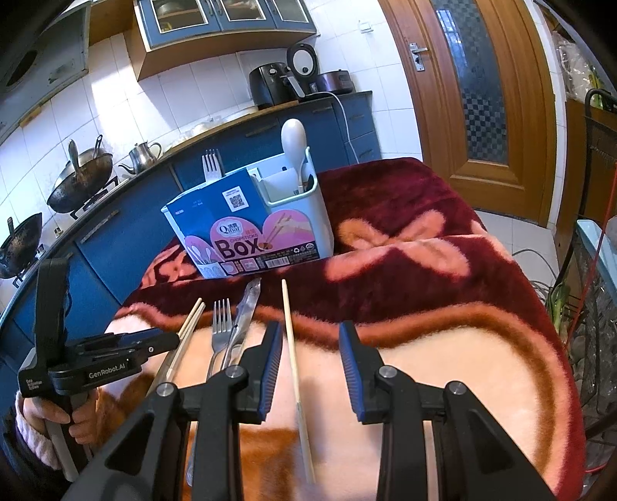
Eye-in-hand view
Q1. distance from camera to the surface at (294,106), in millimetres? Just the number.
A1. 822

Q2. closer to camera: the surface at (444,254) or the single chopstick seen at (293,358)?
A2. single chopstick seen at (293,358)

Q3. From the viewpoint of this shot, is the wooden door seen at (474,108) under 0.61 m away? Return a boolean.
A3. false

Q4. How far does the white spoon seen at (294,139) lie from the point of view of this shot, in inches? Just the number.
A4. 9.0

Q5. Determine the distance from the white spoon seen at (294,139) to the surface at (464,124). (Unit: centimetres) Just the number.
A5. 126.4

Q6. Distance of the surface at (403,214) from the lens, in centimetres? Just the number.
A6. 28.3

